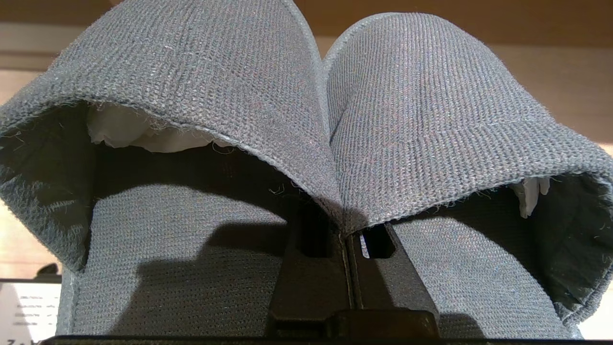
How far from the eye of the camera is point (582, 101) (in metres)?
0.716

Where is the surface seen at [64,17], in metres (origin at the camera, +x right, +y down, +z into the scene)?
(-0.546, -0.346, 0.688)

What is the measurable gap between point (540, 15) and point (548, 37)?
6.6cm

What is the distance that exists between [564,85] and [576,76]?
0.040 m

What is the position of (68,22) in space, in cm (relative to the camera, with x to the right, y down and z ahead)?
(-53.5, -33.5, 68.5)

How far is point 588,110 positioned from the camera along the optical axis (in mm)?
709

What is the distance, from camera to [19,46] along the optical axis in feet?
2.194

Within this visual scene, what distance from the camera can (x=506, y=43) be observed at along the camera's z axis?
0.758 m

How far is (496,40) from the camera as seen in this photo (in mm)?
759

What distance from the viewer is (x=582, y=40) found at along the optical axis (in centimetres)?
76.1

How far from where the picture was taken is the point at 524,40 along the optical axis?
0.760 meters

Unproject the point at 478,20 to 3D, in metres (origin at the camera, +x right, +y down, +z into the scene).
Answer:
(0.428, -0.382, 0.773)

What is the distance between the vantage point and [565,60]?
2.448 feet

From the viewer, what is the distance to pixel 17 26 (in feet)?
2.234
